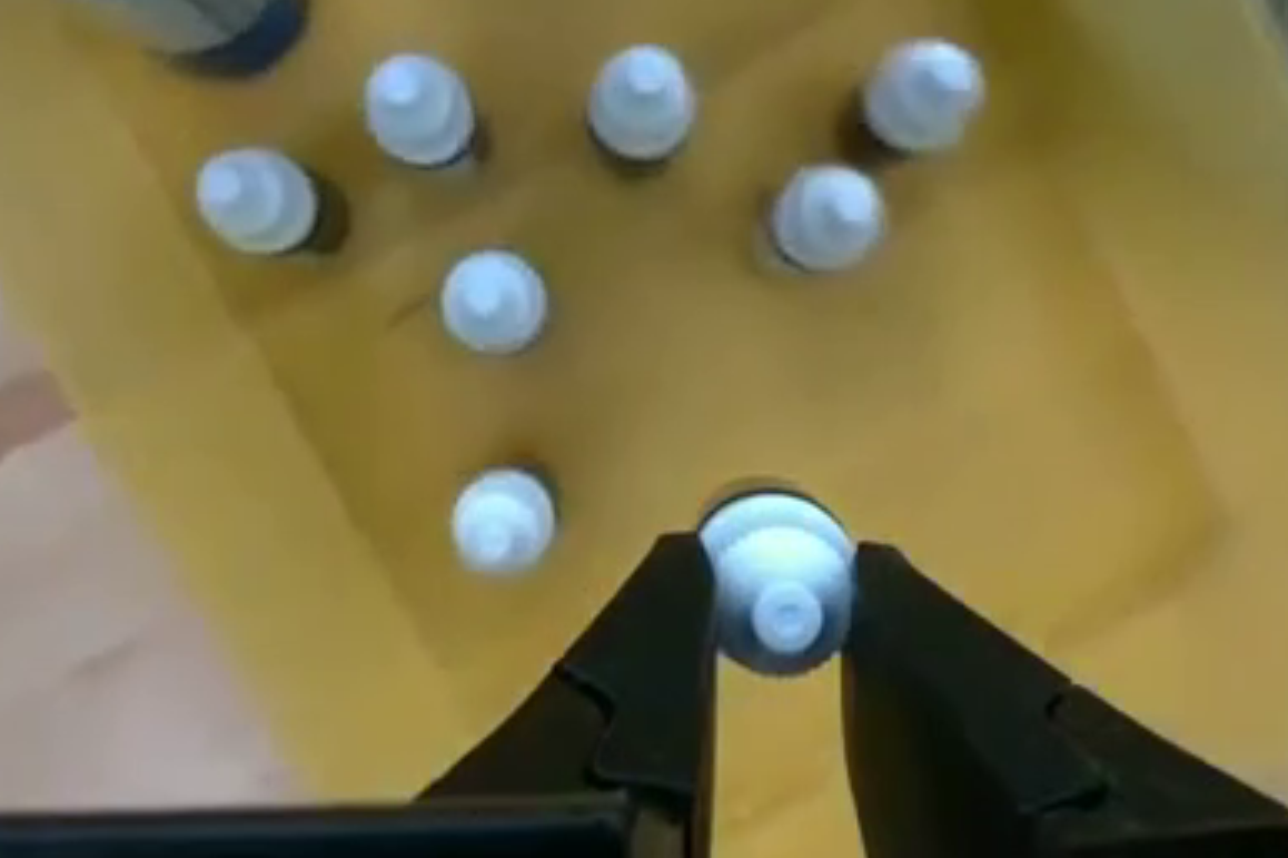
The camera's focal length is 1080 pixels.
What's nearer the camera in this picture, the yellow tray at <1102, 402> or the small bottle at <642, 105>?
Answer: the small bottle
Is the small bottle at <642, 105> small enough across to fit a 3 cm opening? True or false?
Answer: true
